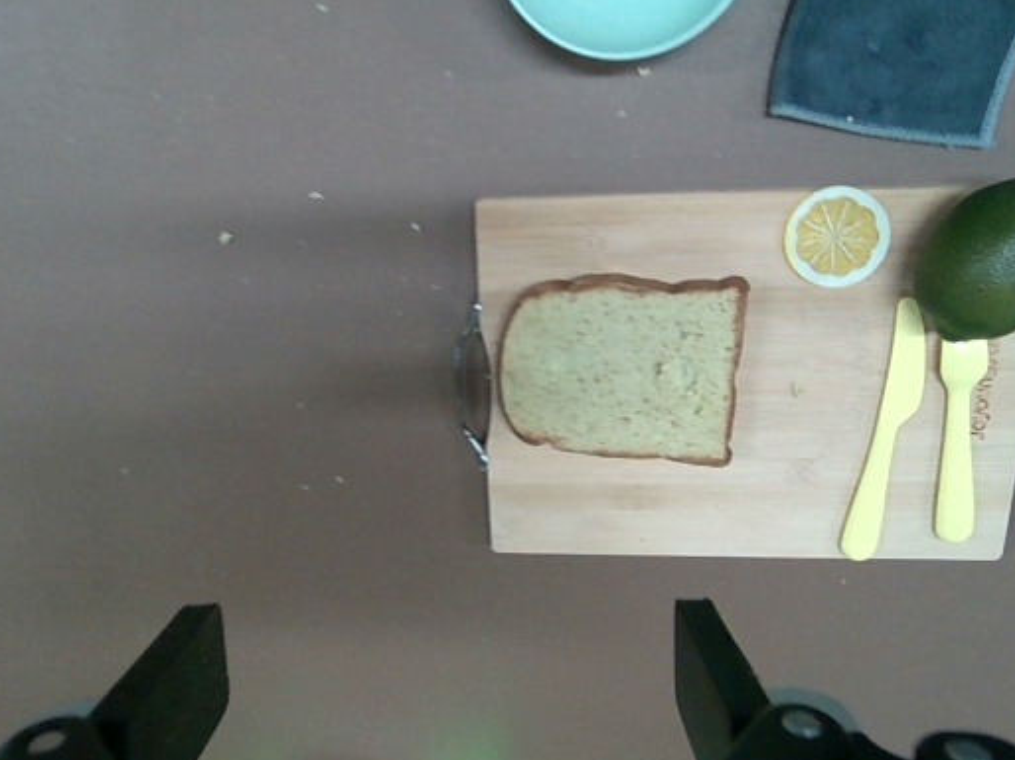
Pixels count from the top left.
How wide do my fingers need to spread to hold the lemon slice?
2.3 inches.
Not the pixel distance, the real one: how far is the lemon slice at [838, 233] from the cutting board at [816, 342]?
2.6 inches.
